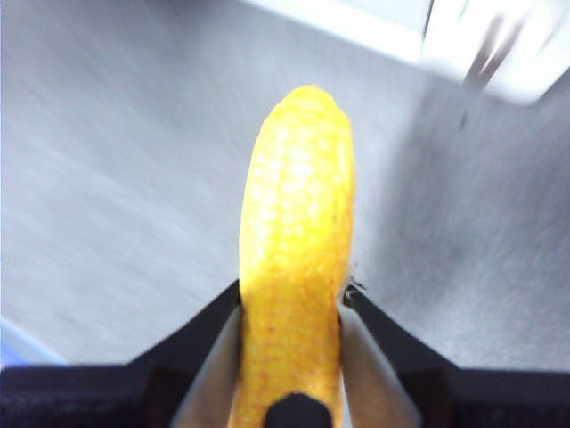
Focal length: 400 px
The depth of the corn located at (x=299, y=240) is 4 in.
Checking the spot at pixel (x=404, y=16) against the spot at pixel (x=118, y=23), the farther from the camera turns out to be the spot at pixel (x=118, y=23).
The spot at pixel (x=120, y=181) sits 11 in from the camera.
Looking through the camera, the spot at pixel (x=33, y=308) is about 11 in away.
